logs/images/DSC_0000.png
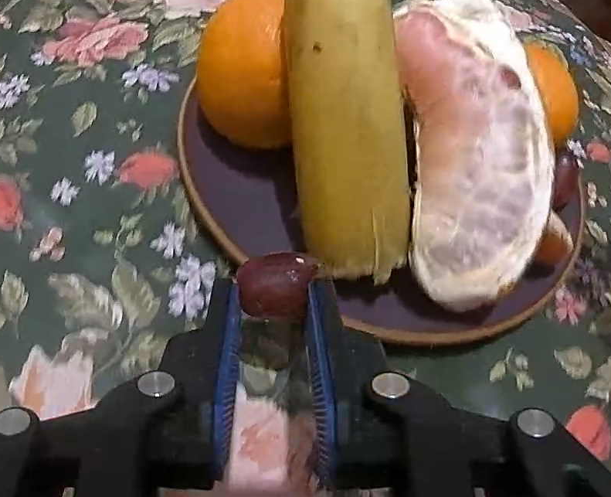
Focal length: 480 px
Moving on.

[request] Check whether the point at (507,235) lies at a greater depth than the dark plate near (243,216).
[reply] No
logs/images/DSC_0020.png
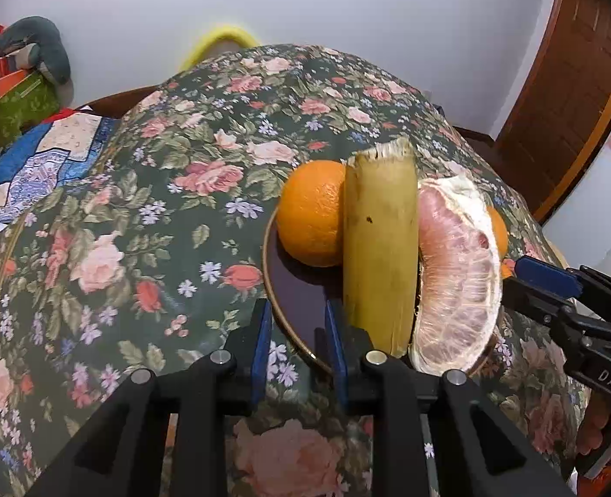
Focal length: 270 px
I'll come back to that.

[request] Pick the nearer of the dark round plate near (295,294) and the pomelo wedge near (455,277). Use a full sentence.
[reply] Comparing the dark round plate near (295,294) and the pomelo wedge near (455,277), the smaller distance from the camera belongs to the pomelo wedge.
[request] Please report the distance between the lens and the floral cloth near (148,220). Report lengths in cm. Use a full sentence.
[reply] The depth of the floral cloth near (148,220) is 17.4 centimetres.
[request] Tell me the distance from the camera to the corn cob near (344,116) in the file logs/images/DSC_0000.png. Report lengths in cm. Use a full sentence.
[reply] The z-distance from the camera to the corn cob near (344,116) in the file logs/images/DSC_0000.png is 13.9 centimetres.
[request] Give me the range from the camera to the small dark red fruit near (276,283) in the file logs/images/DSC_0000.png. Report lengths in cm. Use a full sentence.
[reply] The small dark red fruit near (276,283) in the file logs/images/DSC_0000.png has a depth from the camera of 12.5 centimetres.
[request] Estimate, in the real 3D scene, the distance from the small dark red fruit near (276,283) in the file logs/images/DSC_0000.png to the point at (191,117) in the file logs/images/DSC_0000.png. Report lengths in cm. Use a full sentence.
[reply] The vector from the small dark red fruit near (276,283) in the file logs/images/DSC_0000.png to the point at (191,117) in the file logs/images/DSC_0000.png has a length of 10.6 centimetres.
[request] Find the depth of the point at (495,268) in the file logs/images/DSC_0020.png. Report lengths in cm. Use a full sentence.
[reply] In camera coordinates, the point at (495,268) in the file logs/images/DSC_0020.png has a depth of 11.9 centimetres.
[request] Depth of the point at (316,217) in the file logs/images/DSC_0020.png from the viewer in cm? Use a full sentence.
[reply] The scene depth at the point at (316,217) in the file logs/images/DSC_0020.png is 14.1 centimetres.
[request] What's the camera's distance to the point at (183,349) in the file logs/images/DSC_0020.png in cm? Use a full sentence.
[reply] From the lens, the point at (183,349) in the file logs/images/DSC_0020.png is about 13.0 centimetres away.
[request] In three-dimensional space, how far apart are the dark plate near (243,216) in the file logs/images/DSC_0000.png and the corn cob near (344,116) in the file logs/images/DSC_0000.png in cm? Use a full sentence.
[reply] The 3D distance between the dark plate near (243,216) in the file logs/images/DSC_0000.png and the corn cob near (344,116) in the file logs/images/DSC_0000.png comes to 5.9 centimetres.
